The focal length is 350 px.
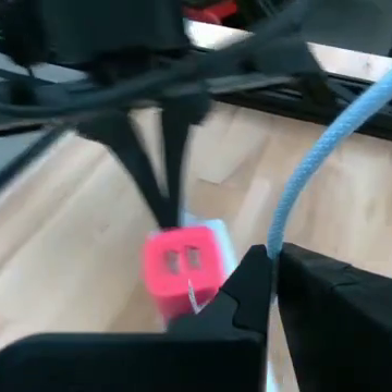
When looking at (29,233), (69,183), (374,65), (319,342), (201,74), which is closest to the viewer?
(319,342)

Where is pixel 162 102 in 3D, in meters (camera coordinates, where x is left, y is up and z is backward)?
(0.016, 0.046, -0.178)

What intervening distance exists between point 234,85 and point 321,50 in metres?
0.297

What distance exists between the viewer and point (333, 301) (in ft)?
0.198

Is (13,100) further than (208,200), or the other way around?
(208,200)

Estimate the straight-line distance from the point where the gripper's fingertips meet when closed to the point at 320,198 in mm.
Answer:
179

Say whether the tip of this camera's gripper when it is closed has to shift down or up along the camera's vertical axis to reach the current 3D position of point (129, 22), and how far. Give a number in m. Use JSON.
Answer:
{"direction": "up", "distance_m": 0.094}

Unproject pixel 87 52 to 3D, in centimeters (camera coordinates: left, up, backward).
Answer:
(4.6, 6.2, -15.9)

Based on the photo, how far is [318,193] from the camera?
0.273 meters

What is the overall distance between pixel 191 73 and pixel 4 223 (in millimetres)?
182

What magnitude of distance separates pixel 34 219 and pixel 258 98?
22.2 centimetres

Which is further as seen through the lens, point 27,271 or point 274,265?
point 27,271

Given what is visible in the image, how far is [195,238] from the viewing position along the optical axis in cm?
16.0

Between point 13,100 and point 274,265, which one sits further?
point 13,100

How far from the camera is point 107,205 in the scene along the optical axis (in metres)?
0.273

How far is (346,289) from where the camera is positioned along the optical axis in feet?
0.203

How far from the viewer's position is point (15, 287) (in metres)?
0.232

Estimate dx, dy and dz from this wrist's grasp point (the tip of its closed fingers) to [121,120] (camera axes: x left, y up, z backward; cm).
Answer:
(5.8, 5.6, -6.9)

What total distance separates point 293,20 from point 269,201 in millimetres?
136

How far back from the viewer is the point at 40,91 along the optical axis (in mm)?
180

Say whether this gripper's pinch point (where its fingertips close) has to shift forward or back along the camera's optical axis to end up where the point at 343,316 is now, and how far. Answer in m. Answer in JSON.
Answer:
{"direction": "back", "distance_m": 0.051}

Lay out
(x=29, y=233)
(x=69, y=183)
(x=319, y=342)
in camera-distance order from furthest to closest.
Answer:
(x=69, y=183) > (x=29, y=233) > (x=319, y=342)

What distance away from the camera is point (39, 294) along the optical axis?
227 millimetres

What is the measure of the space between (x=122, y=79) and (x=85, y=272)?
5.02 inches

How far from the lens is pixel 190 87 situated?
174 millimetres

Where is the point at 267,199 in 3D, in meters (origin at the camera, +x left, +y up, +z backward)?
(-0.056, -0.003, -0.271)
